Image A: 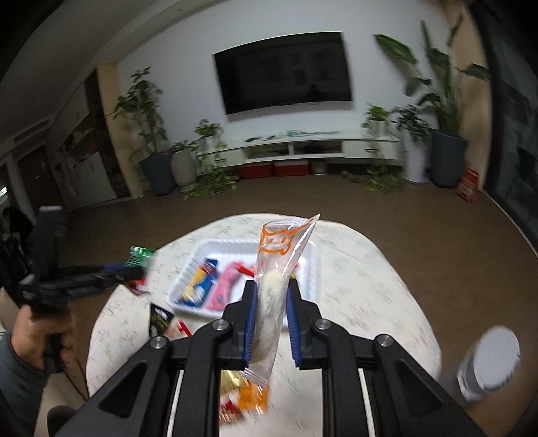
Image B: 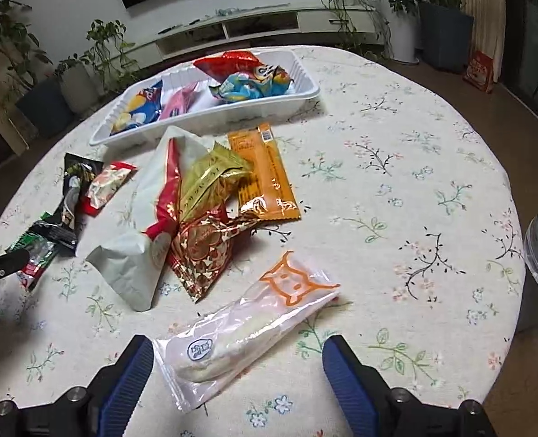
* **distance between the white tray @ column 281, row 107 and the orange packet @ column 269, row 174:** 0.11 metres
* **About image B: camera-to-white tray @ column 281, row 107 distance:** 0.28 metres
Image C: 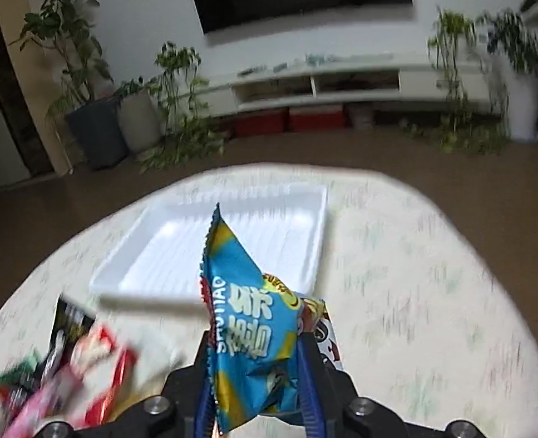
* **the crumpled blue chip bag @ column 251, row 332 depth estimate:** 0.10 metres
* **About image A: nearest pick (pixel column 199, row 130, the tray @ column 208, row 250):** the tray @ column 208, row 250
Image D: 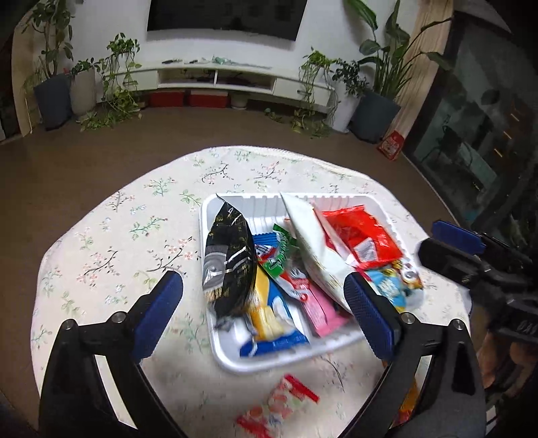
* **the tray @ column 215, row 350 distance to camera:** 0.15 metres
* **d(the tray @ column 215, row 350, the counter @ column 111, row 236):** 0.22 metres
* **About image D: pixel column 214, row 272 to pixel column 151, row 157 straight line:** 1.26 metres
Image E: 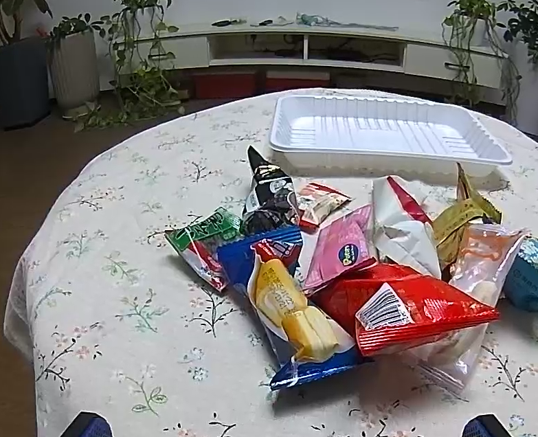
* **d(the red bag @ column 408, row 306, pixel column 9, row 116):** 3.04 metres
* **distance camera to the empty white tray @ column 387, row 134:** 0.62 metres
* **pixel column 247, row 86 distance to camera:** 2.51 metres
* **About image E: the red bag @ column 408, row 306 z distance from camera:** 0.23 metres
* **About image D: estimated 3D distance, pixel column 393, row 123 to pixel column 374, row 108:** 0.46 metres
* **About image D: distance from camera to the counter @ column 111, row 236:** 0.24 metres
